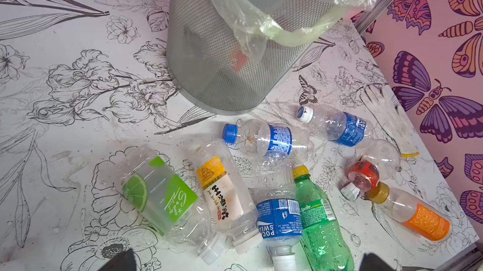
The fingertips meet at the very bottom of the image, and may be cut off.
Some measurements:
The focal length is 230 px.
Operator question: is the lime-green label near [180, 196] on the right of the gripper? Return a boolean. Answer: False
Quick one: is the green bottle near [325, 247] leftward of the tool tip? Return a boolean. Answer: False
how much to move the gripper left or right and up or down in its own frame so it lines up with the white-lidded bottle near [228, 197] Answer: 2.7 cm left / 12.8 cm down.
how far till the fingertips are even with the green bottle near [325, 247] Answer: Approximately 17.0 cm.
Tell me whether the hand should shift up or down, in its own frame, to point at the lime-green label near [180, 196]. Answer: Down.
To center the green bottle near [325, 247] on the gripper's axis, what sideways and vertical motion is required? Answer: 11.2 cm right / 20.1 cm down.
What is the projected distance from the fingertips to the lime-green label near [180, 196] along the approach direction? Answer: Approximately 16.0 cm.
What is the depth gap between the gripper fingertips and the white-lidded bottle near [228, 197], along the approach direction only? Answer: Approximately 18.5 cm.
